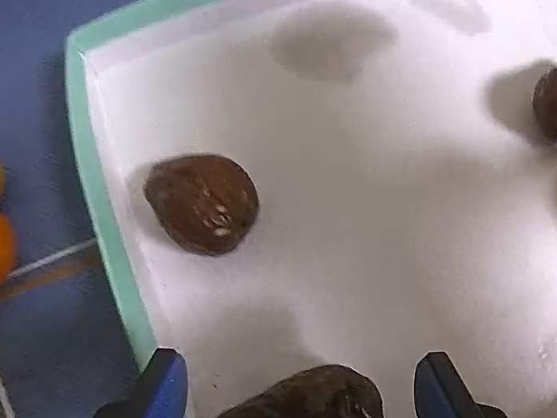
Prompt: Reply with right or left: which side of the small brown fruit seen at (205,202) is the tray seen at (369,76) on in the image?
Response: right

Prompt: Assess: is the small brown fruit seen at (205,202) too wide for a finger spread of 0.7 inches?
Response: yes

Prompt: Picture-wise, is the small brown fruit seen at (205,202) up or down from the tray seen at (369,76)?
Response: down

